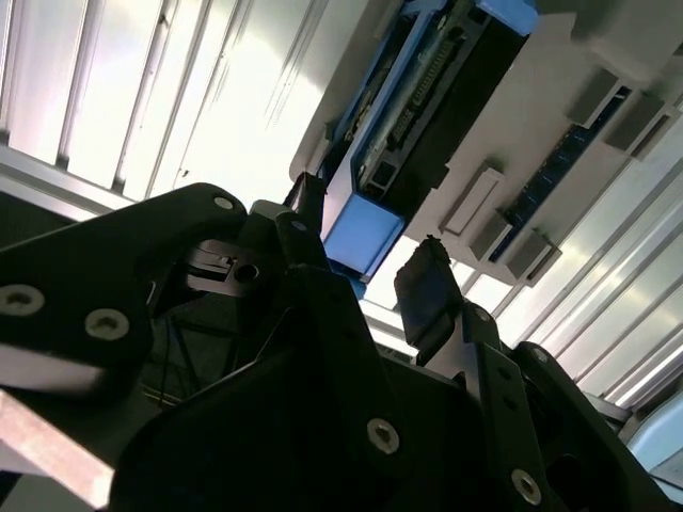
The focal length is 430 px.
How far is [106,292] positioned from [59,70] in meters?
0.276

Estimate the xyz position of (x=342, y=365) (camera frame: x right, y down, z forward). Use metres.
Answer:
(0.000, 0.019, 0.072)

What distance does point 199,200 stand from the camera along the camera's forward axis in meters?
0.100

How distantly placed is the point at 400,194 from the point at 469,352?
0.217 feet

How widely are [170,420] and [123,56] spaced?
27.7 centimetres

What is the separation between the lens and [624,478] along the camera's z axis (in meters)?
0.082

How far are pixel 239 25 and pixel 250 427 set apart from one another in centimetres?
26.0

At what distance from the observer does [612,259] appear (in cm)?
34.3

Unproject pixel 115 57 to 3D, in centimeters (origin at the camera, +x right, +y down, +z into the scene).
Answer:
(-14.1, -12.5, 26.5)

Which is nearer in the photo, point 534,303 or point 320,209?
point 320,209

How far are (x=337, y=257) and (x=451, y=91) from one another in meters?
0.067

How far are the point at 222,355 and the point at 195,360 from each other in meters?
0.088

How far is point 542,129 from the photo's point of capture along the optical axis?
0.928 feet

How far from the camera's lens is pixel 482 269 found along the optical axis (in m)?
0.337

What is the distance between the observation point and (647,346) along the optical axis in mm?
387

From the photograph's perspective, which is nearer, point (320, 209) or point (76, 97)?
point (320, 209)

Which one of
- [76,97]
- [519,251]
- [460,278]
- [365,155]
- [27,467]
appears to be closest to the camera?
[27,467]

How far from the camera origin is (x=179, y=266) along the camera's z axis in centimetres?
9.8

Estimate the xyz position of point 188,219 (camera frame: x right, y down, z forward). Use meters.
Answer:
(-0.033, -0.008, 0.092)

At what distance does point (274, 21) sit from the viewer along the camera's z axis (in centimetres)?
25.8

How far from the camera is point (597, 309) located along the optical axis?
36.8 cm

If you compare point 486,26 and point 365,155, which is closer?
point 486,26

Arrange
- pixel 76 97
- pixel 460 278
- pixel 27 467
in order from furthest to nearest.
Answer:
1. pixel 460 278
2. pixel 76 97
3. pixel 27 467
